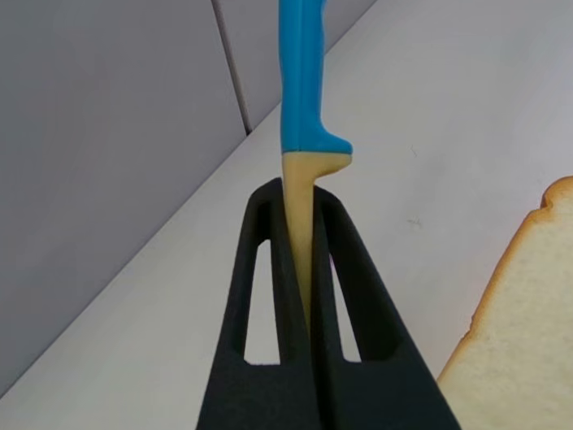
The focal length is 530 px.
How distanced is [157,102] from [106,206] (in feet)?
0.179

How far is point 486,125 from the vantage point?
11.17 inches

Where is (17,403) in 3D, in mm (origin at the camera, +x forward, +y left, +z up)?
(225, 120, -84)

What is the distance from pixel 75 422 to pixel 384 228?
16.3cm

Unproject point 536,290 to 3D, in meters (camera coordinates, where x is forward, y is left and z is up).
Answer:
(0.189, -0.088, -0.027)

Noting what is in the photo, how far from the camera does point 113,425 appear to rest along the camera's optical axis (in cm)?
21.3

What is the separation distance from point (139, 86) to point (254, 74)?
8.3cm

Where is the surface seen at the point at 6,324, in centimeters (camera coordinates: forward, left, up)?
(21.8, 12.0, -4.7)

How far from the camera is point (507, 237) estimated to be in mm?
240

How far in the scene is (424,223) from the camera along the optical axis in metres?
0.252

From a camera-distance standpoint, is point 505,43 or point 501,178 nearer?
point 501,178

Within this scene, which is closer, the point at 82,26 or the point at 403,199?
the point at 82,26

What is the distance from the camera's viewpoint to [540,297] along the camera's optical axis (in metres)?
0.187

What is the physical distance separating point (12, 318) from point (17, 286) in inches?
0.60

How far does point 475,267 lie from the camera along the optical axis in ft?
0.764

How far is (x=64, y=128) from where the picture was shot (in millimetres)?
208

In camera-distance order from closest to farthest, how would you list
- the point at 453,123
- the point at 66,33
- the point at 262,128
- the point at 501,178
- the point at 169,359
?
the point at 66,33, the point at 169,359, the point at 501,178, the point at 453,123, the point at 262,128

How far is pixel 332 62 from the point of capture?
0.340 metres

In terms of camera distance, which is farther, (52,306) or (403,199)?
(403,199)

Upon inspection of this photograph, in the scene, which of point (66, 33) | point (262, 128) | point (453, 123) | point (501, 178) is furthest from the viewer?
point (262, 128)

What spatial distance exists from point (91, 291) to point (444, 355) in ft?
0.539

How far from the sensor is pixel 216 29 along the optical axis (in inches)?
10.16

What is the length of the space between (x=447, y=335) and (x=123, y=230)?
15.6cm
